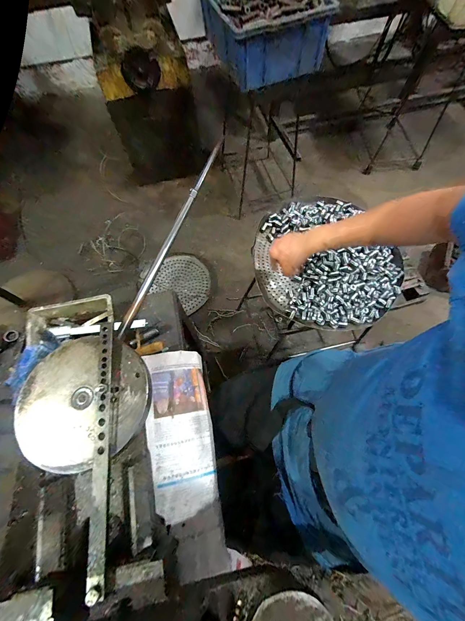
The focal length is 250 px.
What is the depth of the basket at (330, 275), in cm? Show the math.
Edges: (253, 263), (403, 263)
Physical size ≈ 38.9 cm
Size in the image = 403 − 253 = 150 px
Distance from the camera = focal length × physical size ÷ size in the image = 250 × 38.9 ÷ 150 = 64.8 cm
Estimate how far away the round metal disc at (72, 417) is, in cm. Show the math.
Edges: (81, 337), (81, 472)
Physical size ≈ 20.2 cm
Size in the image = 472 − 337 = 135 px
Distance from the camera = focal length × physical size ÷ size in the image = 250 × 20.2 ÷ 135 = 37.4 cm
